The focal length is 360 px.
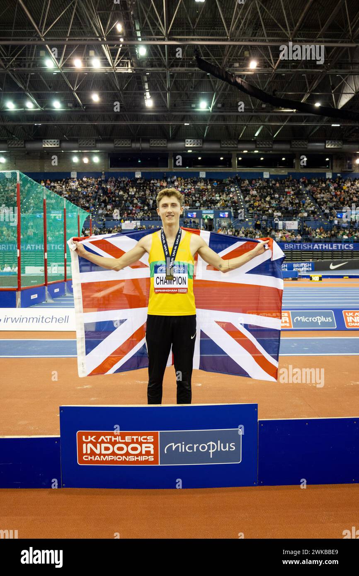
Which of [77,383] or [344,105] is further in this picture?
[344,105]

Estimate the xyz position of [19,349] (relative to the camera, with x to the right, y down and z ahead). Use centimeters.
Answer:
(-318, 122, 725)

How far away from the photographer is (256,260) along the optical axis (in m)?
3.82

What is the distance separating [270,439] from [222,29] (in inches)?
922

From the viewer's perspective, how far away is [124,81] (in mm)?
24062

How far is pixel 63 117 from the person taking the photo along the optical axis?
30453 mm

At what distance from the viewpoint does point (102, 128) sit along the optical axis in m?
32.7

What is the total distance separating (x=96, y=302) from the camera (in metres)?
3.81

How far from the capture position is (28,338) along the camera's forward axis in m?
8.20

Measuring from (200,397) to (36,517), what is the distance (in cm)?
257

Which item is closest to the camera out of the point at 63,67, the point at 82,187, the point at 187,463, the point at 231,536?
the point at 231,536

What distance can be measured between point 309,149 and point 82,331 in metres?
35.5

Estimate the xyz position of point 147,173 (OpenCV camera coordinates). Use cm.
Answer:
(-319, -1153, 3669)

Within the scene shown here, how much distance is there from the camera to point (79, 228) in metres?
16.6

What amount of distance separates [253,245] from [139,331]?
5.00ft

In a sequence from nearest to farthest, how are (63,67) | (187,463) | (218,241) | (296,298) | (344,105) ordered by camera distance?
(187,463)
(218,241)
(296,298)
(63,67)
(344,105)

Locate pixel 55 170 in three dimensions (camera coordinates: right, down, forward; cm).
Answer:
(-1237, -1175, 3631)

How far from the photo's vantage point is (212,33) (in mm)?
21688

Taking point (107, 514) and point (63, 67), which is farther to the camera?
point (63, 67)

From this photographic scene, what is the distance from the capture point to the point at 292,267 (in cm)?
2525

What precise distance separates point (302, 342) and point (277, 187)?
30613mm

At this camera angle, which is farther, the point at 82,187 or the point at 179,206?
the point at 82,187

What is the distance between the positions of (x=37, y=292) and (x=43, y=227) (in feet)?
7.23
